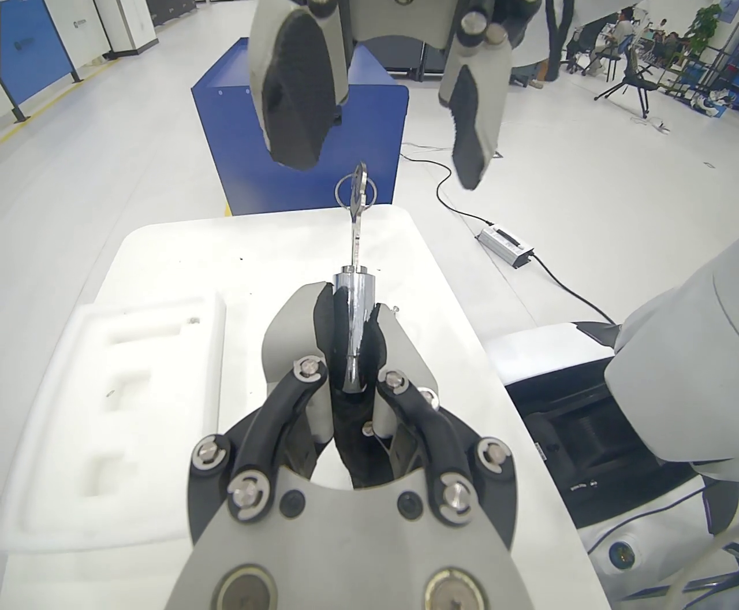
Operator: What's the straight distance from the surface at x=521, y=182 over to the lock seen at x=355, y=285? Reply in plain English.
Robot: It comes to 2.41 m.
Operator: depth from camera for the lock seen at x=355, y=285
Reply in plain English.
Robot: I'd estimate 0.12 m.
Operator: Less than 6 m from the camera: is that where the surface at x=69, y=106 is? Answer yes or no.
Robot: yes
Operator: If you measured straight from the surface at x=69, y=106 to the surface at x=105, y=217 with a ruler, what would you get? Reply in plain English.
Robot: I get 2.73 m.
